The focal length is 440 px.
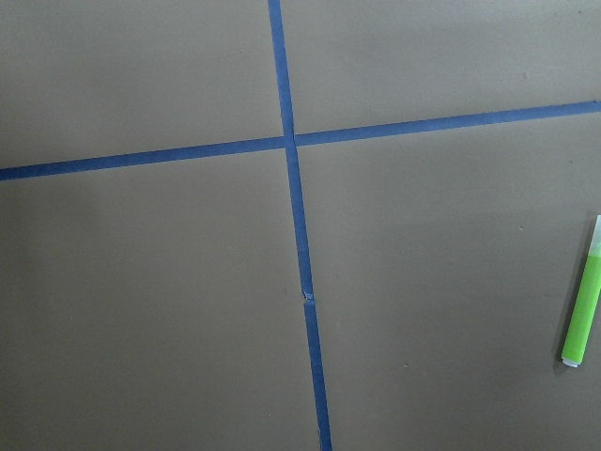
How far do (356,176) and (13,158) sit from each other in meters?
0.292

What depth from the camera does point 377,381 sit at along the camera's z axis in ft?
1.253

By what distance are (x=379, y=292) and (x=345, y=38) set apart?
0.219m

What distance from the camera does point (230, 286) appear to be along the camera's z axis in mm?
376

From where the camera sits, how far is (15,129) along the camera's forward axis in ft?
1.209

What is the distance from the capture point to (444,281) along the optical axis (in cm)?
38.0

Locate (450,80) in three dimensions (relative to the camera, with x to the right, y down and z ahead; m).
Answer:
(0.127, -0.126, 0.373)

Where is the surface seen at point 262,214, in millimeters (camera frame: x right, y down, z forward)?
(-33, -11, 374)

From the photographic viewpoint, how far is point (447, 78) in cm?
37.3

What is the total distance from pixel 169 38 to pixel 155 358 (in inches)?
10.73

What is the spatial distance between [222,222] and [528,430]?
32.7 cm

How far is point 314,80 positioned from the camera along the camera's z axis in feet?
1.217

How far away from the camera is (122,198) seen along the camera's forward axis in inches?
14.64

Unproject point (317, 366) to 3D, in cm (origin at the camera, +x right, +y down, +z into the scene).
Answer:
(1.5, 12.1, 38.0)

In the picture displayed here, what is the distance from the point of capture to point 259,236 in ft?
1.231

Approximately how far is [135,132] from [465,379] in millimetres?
356

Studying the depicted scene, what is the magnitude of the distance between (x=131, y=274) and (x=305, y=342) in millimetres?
160

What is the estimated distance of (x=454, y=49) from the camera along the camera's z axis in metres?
0.372
